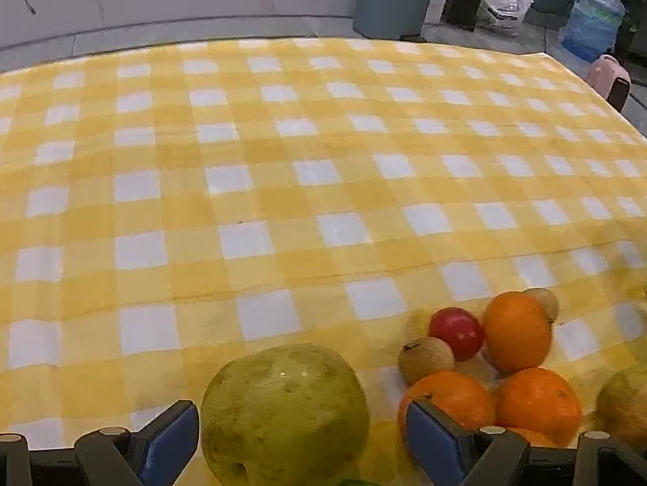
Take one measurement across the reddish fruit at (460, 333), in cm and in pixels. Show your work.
Physical size ≈ 3.1 cm
Opposite edges: (436, 312), (478, 350)
Apparent size = √((478 - 436)² + (350 - 312)²) = 57 px
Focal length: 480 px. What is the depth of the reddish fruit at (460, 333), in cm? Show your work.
Depth = focal length · physical size / apparent size = 480 · 3.1 / 57 = 26.1 cm
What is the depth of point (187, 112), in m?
0.370
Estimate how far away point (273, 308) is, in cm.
26.5
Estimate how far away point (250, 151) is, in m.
0.347
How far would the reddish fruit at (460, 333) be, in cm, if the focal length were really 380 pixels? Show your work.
Depth = focal length · physical size / apparent size = 380 · 3.1 / 57 = 20.7 cm
